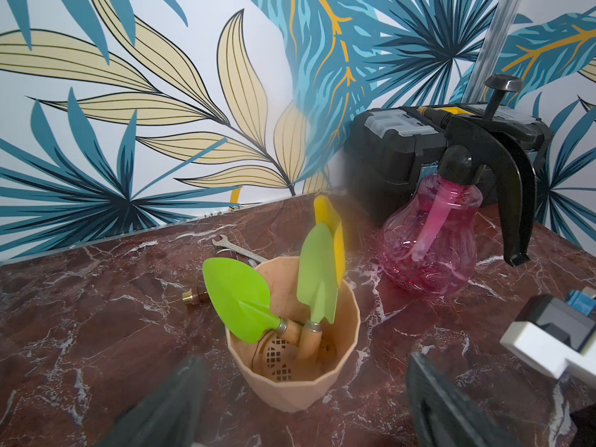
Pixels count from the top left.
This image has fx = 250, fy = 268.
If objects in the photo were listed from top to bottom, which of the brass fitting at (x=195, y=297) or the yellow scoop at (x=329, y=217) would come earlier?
The yellow scoop
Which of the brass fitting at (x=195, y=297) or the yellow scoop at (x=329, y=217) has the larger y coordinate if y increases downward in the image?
The brass fitting
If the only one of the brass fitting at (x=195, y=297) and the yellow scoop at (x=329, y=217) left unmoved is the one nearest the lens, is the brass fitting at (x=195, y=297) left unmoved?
No
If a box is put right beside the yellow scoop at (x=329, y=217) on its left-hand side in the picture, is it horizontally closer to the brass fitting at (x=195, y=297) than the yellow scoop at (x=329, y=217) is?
Yes
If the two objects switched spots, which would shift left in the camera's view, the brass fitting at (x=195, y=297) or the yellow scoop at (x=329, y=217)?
The yellow scoop
